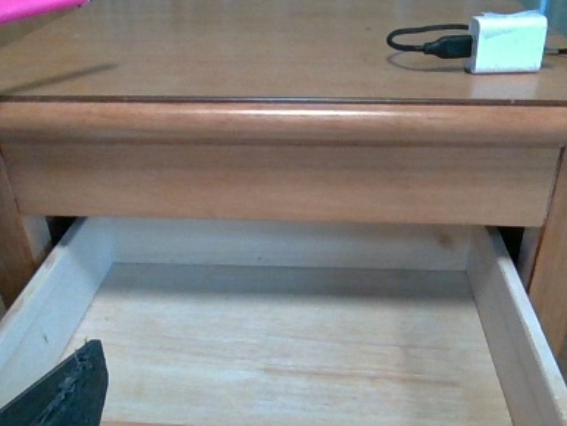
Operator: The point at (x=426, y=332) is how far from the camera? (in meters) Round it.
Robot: 0.46 m
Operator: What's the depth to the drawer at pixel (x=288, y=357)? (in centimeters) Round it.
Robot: 45 cm
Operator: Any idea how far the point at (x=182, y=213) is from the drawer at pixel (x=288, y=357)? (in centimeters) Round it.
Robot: 14 cm
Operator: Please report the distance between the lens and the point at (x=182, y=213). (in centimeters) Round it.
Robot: 42 cm
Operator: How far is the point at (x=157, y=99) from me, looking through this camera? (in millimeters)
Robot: 373 mm
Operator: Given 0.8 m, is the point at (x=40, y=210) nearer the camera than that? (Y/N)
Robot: Y
